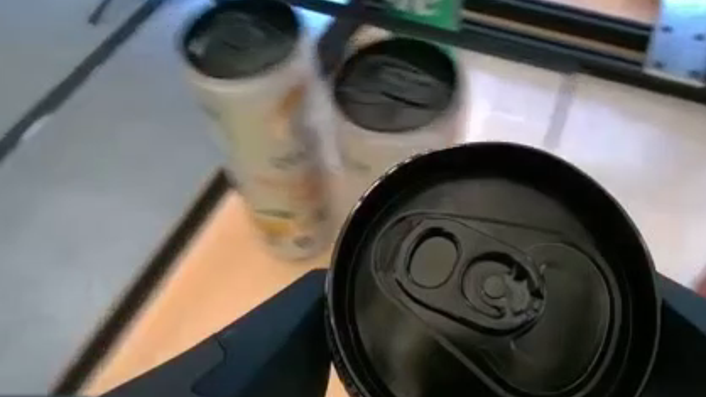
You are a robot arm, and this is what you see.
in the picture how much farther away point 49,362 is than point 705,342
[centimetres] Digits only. 117.5
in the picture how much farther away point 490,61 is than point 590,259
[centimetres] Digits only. 42.4
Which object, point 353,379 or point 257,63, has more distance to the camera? point 257,63
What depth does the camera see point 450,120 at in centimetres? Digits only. 20.8
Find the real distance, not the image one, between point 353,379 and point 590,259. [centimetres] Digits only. 4.3
